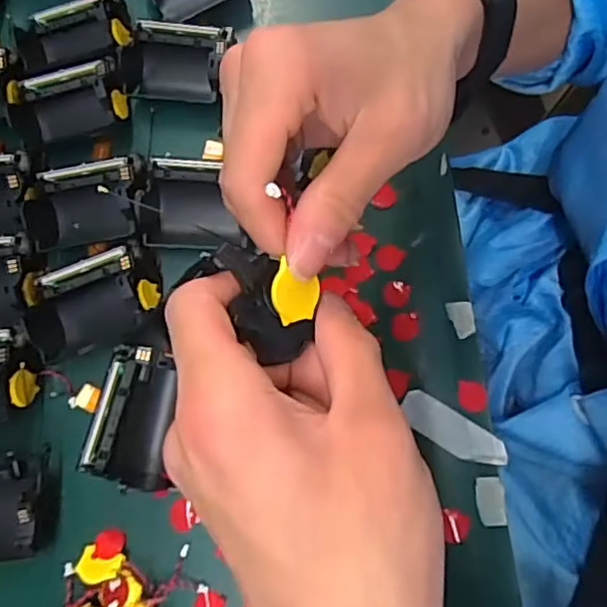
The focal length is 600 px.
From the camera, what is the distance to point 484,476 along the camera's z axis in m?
0.366

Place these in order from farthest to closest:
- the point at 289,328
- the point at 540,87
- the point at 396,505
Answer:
the point at 540,87 > the point at 289,328 > the point at 396,505

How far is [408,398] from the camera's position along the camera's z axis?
0.370 meters

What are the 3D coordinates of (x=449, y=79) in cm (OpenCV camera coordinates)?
(5.7, -8.8, 22.1)

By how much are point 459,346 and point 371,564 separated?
0.215 meters

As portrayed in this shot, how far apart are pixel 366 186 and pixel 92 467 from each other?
23.1cm

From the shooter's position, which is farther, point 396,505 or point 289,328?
point 289,328

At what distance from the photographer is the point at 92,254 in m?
0.368

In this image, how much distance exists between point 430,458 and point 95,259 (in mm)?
225

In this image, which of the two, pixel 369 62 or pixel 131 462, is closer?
pixel 369 62

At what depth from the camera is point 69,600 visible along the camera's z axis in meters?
0.362

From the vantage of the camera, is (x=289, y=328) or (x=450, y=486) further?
(x=450, y=486)

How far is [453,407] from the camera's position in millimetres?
368

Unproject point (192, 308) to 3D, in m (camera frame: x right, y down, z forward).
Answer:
(-0.036, -0.001, 0.200)

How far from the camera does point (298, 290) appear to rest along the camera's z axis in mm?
222

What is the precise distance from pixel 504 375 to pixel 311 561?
346 mm

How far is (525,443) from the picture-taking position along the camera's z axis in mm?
473

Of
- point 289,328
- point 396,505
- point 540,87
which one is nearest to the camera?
point 396,505

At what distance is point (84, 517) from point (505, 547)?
0.233 metres

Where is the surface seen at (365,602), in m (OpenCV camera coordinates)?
(0.016, 0.072, 0.175)

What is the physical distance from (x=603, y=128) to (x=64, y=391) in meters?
0.359

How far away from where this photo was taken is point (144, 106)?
39.1cm

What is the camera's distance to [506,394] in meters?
0.494
